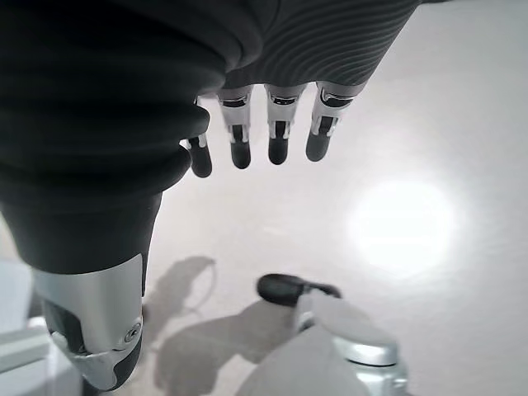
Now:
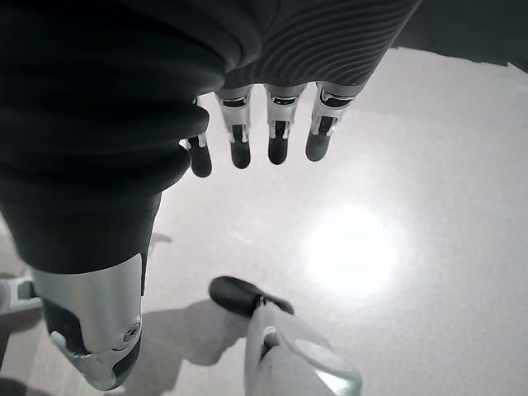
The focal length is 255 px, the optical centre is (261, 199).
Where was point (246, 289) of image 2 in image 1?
[290, 281]
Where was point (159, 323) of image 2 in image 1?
[220, 327]
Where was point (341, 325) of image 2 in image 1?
[393, 298]
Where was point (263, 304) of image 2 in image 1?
[306, 292]
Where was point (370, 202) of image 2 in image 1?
[393, 171]
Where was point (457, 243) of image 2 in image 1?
[498, 190]
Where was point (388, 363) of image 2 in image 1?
[451, 328]
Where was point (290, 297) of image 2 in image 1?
[335, 281]
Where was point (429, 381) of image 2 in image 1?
[501, 338]
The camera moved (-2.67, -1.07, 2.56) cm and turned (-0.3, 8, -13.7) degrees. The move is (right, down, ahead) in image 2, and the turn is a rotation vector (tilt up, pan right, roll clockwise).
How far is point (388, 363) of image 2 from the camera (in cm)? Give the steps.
In image 1: (451, 328)
Lens distortion: small
Corrected for the turn = (451, 328) rotated by (0.3, -8, 13.7) degrees = (369, 350)
Disparity in x = 369 - 388 = -19 px
Pixels from centre = 369 - 261 = 108 px
Depth = (focal length × move right - pixels from centre × move ahead) / disparity = (255 × (-2.67) - 108 × 2.56) / (-19) = (-680.85 - 276.48) / (-19) = -957.33 / (-19) = 50.4 cm
